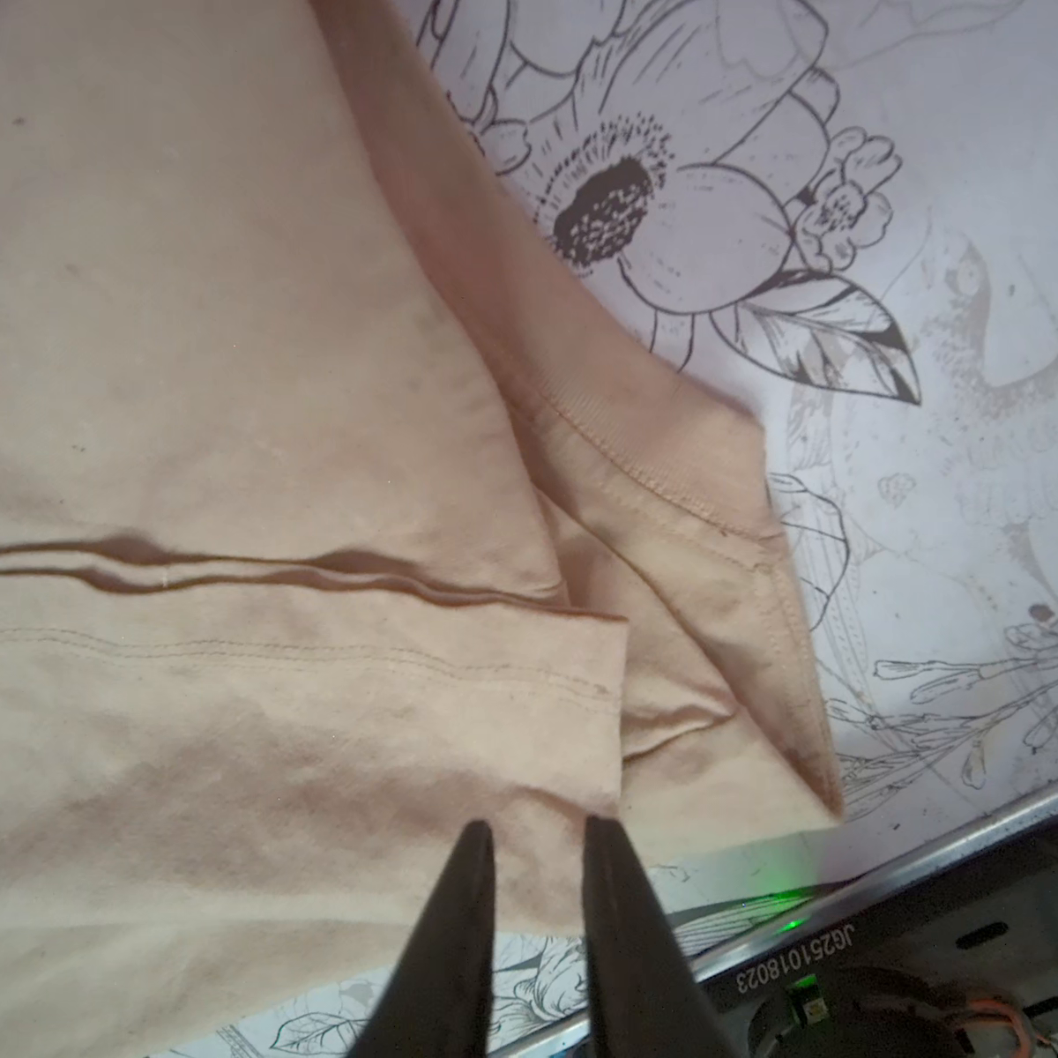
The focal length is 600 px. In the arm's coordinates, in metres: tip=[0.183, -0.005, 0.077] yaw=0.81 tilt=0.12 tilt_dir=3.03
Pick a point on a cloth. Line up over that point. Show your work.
Cloth: at (236, 545)
Spot straight below the gripper: (562, 665)
Gap right in the picture ~ -0.081 m
Gap up in the picture ~ 0.023 m
Picture right, in the arm's axes = (cos(yaw), sin(yaw)) = (cos(0.81), sin(0.81)) = (0.689, 0.724)
Picture up, in the arm's axes = (-sin(yaw), cos(yaw)) = (-0.724, 0.689)
Move = gap right * picture right + gap up * picture up = -0.081 * (0.689, 0.724) + 0.023 * (-0.724, 0.689) = (-0.072, -0.043) m
New position = tip + move = (0.183, -0.005) + (-0.072, -0.043) = (0.111, -0.048) m
Distance to move = sqrt((-0.072)**2 + (-0.043)**2) = 0.084 m
Already lined up (within 0.02 m)? 0.084 >= 0.02, so no
